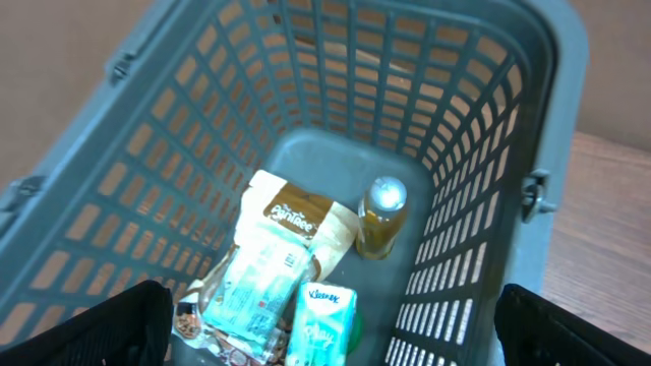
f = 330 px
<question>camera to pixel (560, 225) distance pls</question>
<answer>0.436 m, roughly.</answer>
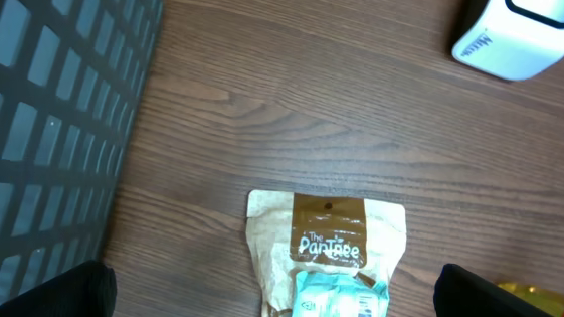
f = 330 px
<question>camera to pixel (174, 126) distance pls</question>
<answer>0.335 m, roughly.</answer>
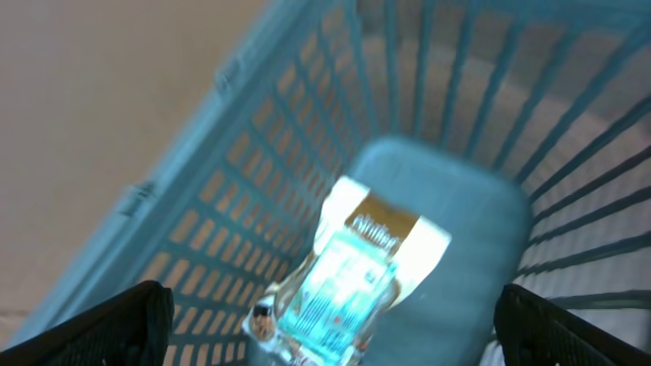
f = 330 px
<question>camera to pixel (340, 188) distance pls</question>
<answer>0.432 m, roughly.</answer>
